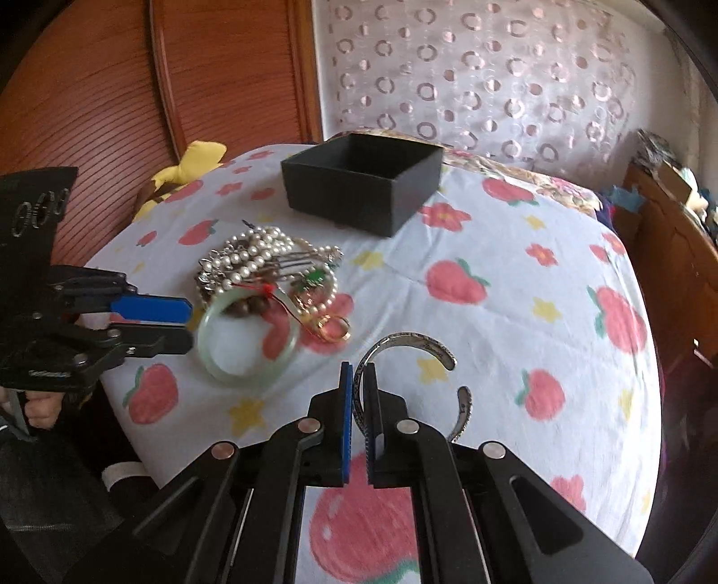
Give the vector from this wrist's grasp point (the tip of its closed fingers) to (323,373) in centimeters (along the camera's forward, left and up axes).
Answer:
(2.8, 2.1, -0.4)

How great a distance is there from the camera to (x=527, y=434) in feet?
0.40

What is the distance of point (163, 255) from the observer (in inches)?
9.91

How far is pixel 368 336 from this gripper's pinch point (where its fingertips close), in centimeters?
4.7

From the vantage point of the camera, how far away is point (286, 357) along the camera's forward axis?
0.17 metres

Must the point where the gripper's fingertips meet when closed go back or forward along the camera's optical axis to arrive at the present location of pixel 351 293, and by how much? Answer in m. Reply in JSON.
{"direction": "forward", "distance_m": 0.069}

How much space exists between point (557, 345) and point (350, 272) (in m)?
0.17

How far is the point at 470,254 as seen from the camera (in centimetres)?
22.2

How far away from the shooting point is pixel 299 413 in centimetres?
14.0

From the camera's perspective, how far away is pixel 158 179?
537 millimetres

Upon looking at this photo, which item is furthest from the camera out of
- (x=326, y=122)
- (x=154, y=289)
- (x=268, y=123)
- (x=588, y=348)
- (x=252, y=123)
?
(x=326, y=122)

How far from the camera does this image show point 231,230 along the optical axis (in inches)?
10.62

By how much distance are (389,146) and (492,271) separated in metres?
0.19

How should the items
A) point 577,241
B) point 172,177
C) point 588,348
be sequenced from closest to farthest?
point 588,348
point 577,241
point 172,177

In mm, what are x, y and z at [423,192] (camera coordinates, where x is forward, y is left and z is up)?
(264, -68, 114)

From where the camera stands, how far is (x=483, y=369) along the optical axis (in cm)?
15.2

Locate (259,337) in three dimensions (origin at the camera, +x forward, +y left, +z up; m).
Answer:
(0.176, 0.066, -0.023)

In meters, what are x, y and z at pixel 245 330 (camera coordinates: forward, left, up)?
(0.180, 0.078, -0.019)

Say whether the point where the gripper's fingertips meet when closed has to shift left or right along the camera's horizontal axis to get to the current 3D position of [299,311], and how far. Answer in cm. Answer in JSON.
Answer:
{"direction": "left", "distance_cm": 4.0}

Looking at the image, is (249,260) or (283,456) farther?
(249,260)

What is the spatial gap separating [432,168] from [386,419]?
257 millimetres

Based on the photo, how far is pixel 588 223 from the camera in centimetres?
26.7

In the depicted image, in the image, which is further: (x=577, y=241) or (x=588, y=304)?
(x=577, y=241)

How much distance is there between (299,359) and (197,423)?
77 mm

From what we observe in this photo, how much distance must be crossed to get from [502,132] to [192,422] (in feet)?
7.10

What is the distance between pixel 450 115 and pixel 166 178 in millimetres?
1857

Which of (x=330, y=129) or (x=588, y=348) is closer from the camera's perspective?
(x=588, y=348)
